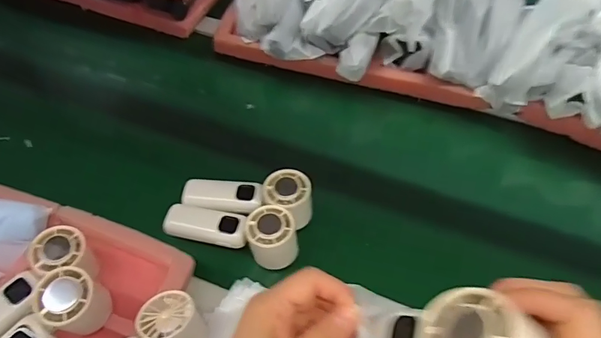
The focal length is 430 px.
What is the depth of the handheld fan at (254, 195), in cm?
50.9
